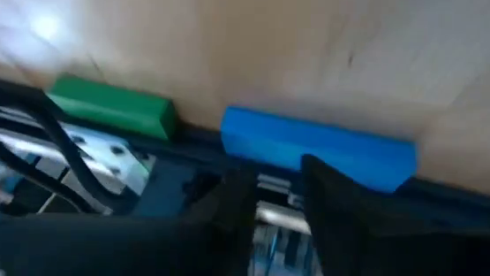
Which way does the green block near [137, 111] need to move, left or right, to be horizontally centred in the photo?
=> right
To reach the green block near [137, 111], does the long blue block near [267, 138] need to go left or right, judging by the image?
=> left
